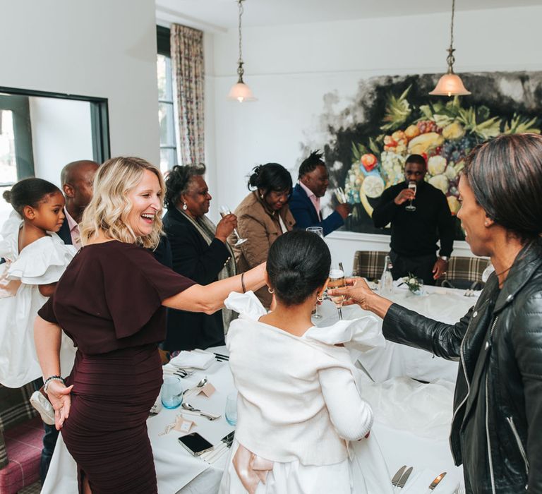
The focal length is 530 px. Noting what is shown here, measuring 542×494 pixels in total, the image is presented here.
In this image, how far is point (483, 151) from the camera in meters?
1.18

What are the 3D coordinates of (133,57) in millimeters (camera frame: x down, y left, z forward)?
(-1481, 1073, 4121)

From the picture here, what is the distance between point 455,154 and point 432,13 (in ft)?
5.09

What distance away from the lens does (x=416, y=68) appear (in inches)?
234

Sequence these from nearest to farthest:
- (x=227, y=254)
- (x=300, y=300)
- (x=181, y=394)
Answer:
1. (x=300, y=300)
2. (x=181, y=394)
3. (x=227, y=254)

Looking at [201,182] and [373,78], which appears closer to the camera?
[201,182]

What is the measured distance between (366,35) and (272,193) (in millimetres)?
3388

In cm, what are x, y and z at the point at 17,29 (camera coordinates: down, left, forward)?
(-132, 154, 321)

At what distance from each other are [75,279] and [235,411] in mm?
737

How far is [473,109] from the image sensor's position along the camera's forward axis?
18.8ft

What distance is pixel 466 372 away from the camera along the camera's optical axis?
1.34 m

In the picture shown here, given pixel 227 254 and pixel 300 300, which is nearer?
pixel 300 300

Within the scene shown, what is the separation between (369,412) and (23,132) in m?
3.05

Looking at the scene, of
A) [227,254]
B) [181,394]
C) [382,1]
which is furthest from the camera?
[382,1]

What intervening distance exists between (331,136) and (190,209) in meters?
3.66

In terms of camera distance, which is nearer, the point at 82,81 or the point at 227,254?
the point at 227,254

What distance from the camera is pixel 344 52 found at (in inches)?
248

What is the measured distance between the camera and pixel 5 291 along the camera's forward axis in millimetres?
2439

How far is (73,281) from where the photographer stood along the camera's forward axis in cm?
171

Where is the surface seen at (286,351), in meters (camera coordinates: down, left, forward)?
(0.27, -0.04, 1.38)

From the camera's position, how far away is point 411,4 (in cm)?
534

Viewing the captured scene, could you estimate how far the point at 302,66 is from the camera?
6586 millimetres

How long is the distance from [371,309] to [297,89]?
5221 mm
